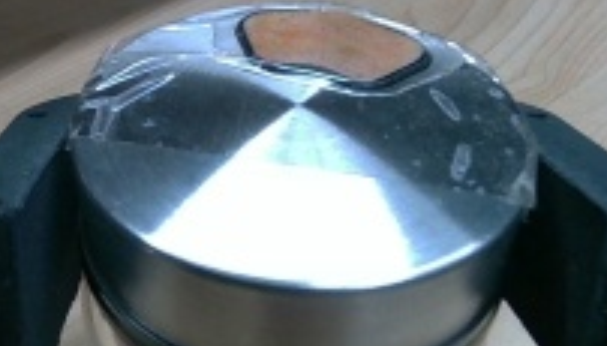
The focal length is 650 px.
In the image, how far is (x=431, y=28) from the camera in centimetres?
27.7

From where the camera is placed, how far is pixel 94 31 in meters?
0.26

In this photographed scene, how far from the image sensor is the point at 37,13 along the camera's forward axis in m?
0.27

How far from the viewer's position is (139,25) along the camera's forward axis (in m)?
0.26

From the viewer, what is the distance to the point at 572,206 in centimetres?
7.9

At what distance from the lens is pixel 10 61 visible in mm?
236

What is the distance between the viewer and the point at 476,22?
0.28m

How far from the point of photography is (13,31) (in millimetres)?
253

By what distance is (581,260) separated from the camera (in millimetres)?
78
